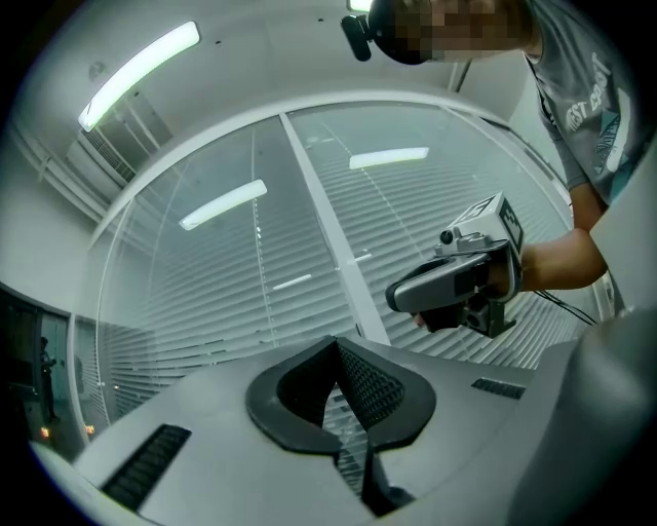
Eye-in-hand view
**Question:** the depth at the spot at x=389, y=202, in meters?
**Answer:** 0.394 meters.

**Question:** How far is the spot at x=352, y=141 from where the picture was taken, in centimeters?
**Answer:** 53.8 centimeters.

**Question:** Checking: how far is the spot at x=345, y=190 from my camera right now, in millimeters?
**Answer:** 420 millimeters.

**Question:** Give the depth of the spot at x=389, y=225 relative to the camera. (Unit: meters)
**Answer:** 0.366 meters.

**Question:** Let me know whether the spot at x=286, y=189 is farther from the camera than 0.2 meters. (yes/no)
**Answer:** Yes.

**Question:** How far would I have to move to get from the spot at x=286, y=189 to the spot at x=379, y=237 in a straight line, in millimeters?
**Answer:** 304 millimeters.

